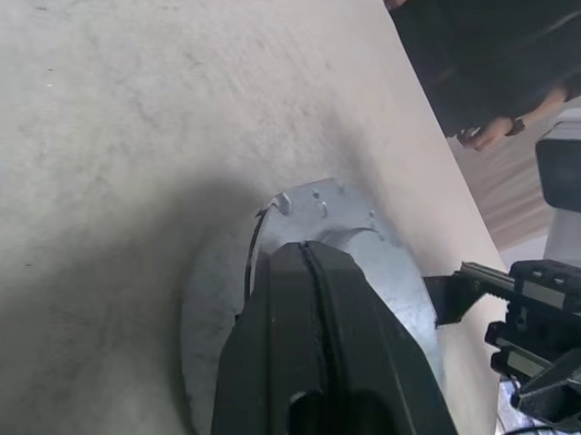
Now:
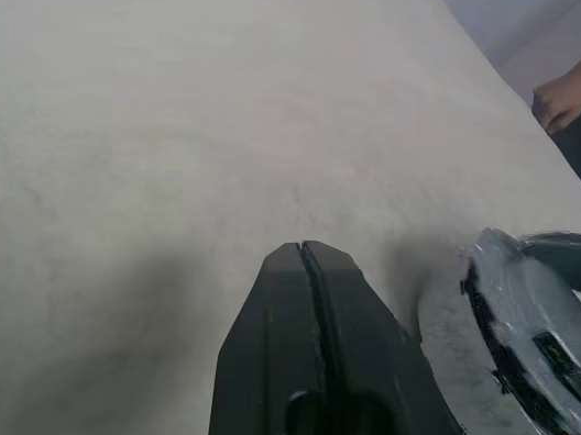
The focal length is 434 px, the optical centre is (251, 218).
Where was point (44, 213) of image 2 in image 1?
out of view
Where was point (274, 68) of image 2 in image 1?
out of view
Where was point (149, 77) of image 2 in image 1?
out of view
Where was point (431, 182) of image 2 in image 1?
[235, 35]
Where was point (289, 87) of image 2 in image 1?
out of view
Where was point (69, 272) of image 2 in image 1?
out of view
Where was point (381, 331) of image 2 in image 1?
on the gripper
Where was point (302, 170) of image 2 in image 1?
out of view
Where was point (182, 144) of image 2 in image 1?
out of view
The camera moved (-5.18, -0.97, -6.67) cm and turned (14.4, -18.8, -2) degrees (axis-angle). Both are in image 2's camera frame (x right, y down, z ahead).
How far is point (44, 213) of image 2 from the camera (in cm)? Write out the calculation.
Match in image 1: out of view, so can't triangulate
Depth by eye ~ 12.7 cm
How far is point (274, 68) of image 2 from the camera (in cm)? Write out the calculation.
Match in image 1: out of view, so can't triangulate
Depth by eye ~ 23.5 cm
